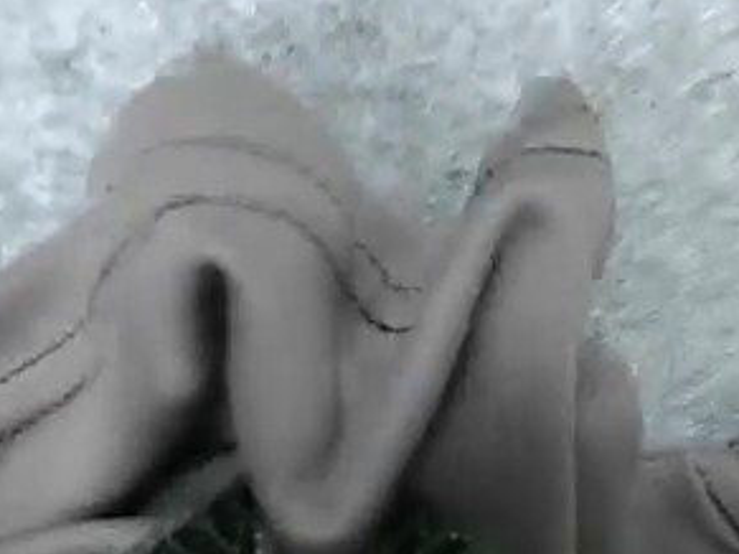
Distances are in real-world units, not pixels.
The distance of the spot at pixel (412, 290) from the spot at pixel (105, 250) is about 36 millimetres.
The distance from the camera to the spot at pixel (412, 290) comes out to 137 millimetres.
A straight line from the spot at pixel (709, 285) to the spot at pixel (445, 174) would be 40 millimetres long.
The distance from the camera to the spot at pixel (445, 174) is 148 millimetres.
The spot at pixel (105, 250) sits 132 millimetres from the camera.
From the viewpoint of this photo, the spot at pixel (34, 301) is 135 millimetres away.
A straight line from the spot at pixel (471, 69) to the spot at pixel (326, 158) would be 22 millimetres long.
